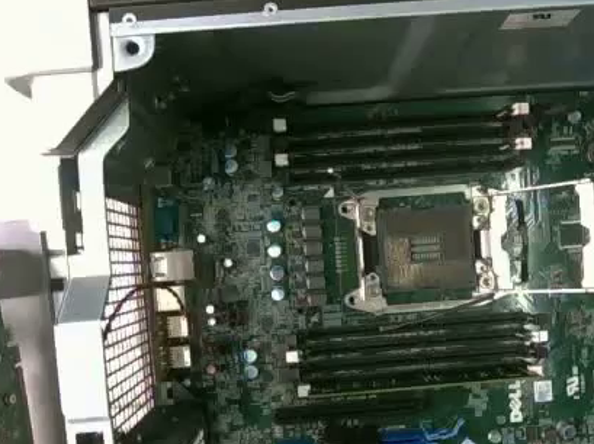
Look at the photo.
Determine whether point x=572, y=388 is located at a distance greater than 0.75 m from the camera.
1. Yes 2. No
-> 2
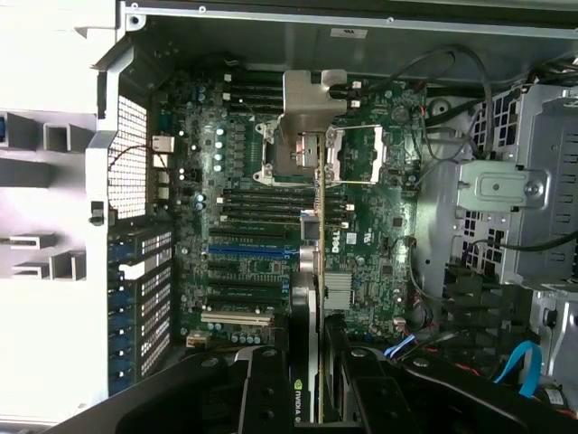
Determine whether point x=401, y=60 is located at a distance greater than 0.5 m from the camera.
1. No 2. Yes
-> 1
